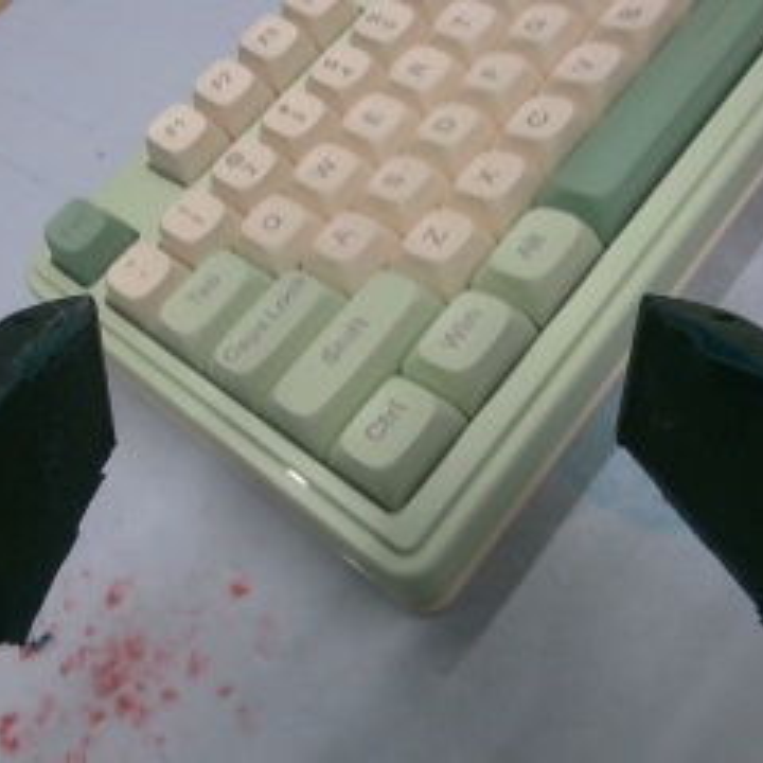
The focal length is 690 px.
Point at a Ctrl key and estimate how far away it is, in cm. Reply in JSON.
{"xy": [402, 430], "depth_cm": 12.6}
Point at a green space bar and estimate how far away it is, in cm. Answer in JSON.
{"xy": [605, 182], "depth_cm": 14.0}
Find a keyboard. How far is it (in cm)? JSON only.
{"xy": [398, 214], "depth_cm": 15.5}
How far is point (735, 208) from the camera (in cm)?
15.4
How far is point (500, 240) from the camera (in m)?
0.148
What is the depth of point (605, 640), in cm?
12.4
